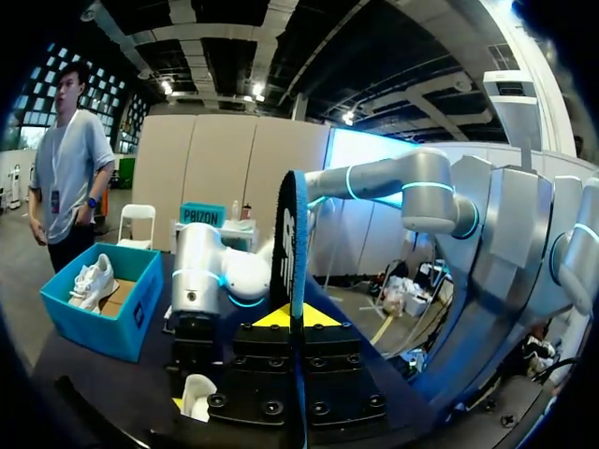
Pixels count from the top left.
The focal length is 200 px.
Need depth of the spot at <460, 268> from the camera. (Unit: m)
0.46 meters
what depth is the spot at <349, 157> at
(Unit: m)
1.84 meters
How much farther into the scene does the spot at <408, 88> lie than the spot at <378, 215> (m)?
1.43 meters
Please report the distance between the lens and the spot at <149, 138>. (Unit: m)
1.72 meters
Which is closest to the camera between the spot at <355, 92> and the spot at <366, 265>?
The spot at <366, 265>
